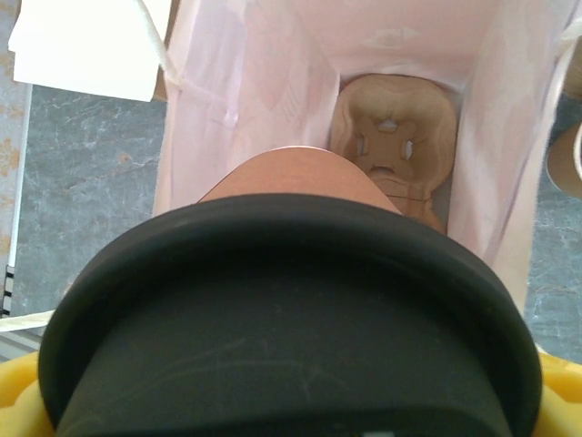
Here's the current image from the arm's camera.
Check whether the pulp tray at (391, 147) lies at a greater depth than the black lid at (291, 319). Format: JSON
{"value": true}
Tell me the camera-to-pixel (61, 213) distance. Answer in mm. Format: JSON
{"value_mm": 486}
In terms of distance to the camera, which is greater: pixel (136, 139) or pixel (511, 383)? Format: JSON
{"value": "pixel (136, 139)"}
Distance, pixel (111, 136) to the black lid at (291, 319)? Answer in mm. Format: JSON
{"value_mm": 485}
